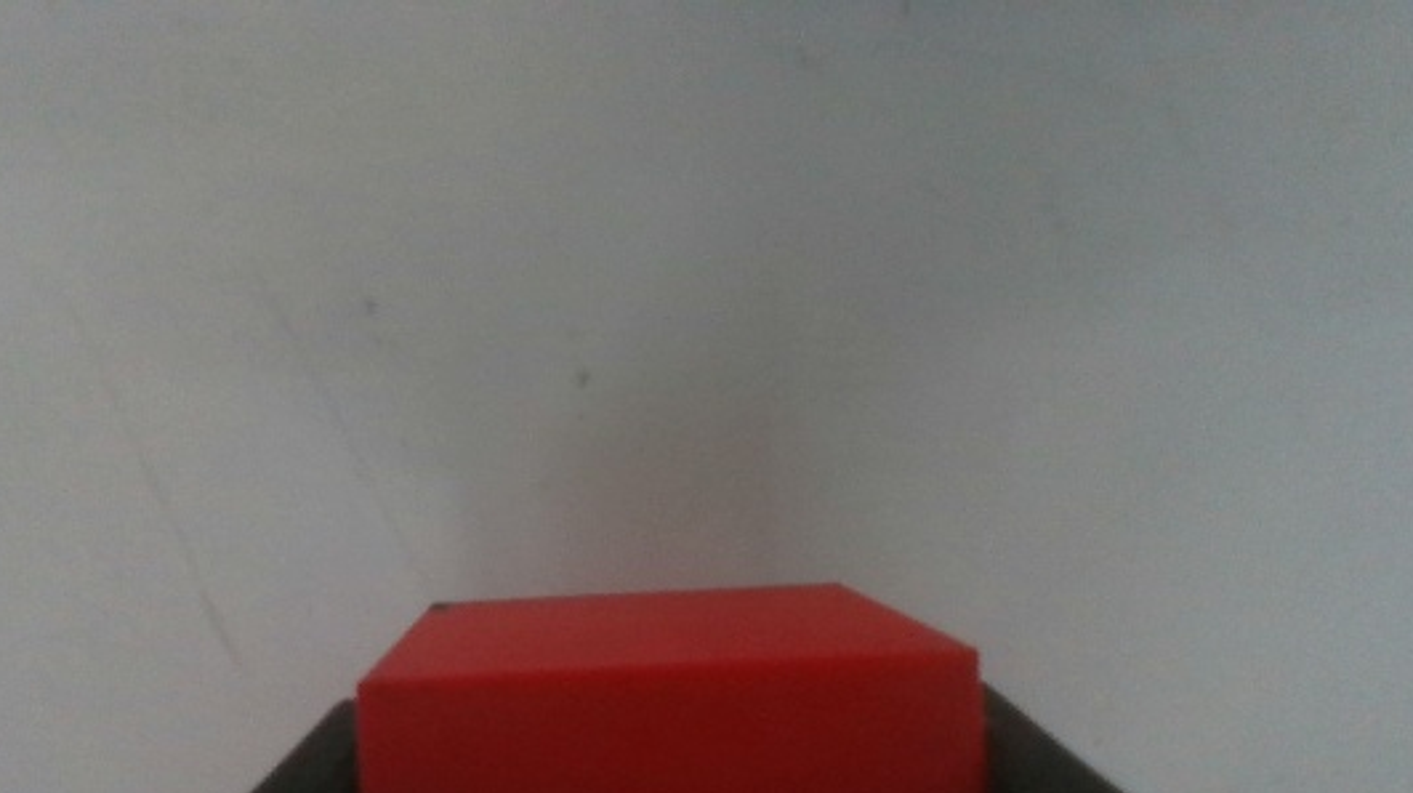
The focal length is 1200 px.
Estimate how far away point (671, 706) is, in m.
0.105
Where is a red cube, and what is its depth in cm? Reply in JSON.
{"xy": [674, 767], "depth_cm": 10.5}
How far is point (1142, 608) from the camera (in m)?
0.174
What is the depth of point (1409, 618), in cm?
18.0
